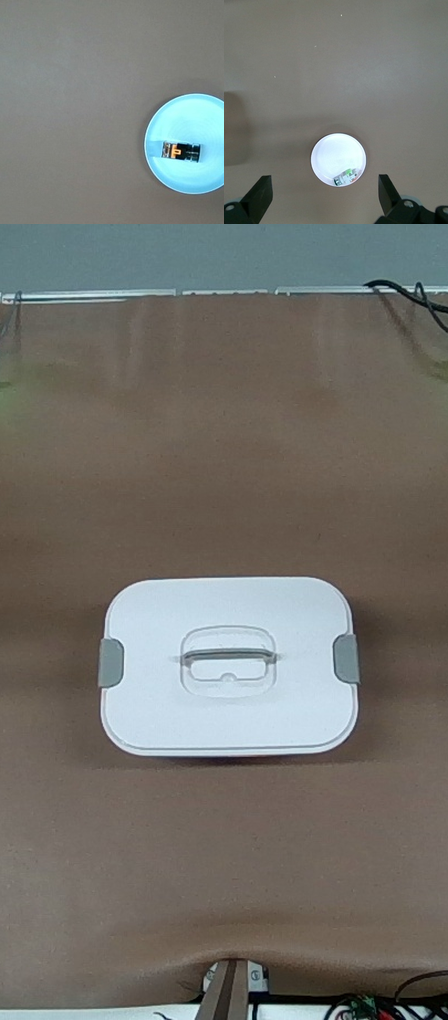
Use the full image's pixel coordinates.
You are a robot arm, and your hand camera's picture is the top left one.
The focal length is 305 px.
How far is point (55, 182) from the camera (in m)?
0.60
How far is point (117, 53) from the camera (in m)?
0.56
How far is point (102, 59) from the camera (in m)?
0.56
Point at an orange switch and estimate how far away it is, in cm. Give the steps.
Location: (182, 150)
Edge pixels: (163, 148), (199, 154)
Apparent size = sqrt((199 - 163)**2 + (154 - 148)**2) = 36 px
True size ~ 6.4 cm
Depth = focal length * true size / apparent size = 305 * 6.4 / 36 = 54.2 cm
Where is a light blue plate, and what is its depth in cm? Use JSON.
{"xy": [215, 131], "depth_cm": 57.0}
